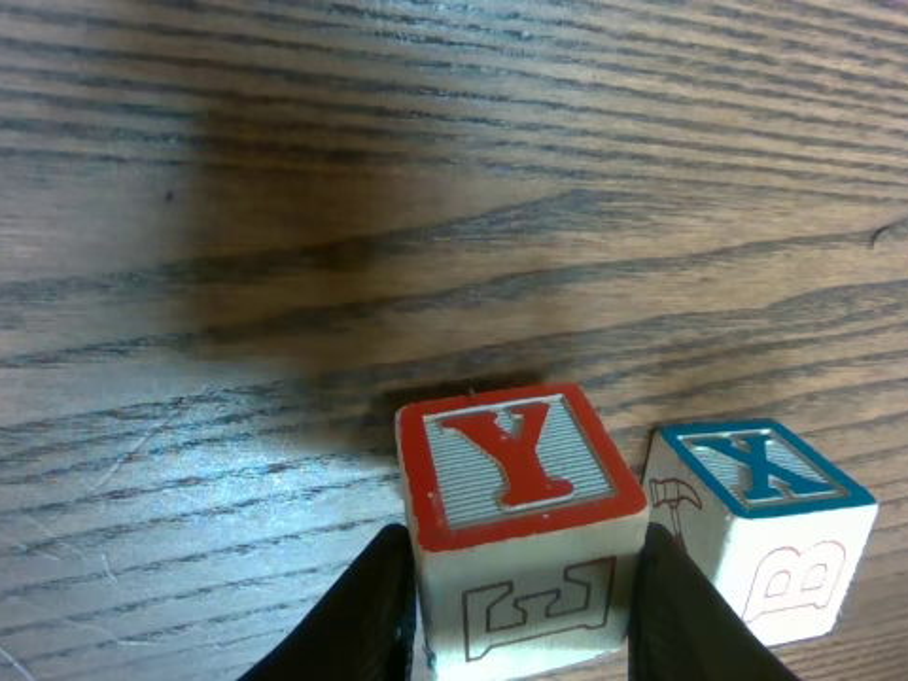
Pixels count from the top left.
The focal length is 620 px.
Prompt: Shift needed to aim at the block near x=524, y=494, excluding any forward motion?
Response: 0.3 cm to the right, 1.7 cm up

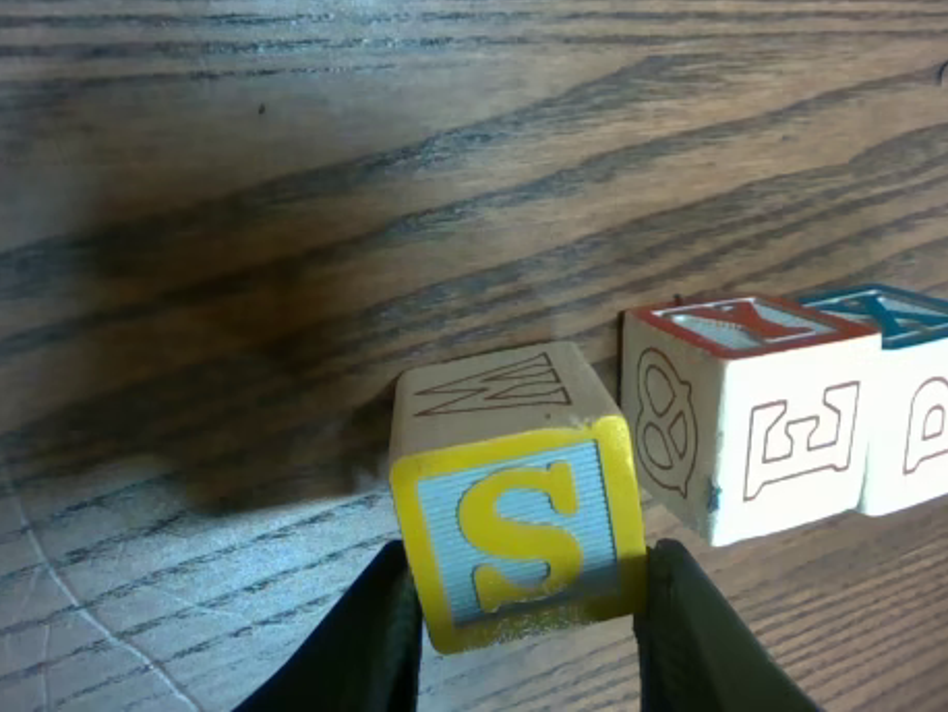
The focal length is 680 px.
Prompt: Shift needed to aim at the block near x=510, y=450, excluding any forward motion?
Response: 0.0 cm to the left, 2.5 cm up

